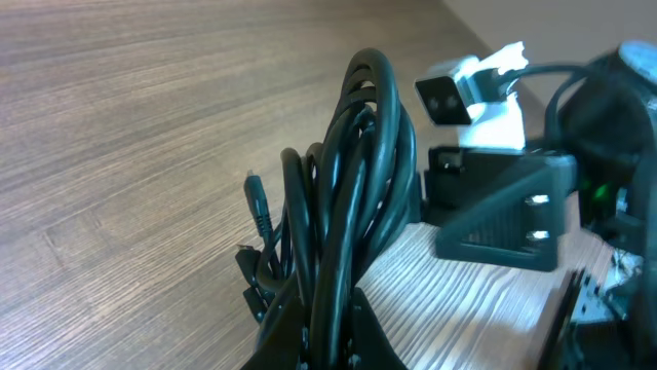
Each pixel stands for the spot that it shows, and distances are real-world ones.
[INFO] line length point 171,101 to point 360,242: 0.38 m
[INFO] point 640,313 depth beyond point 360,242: 0.27 m
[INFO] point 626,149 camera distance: 0.22 m
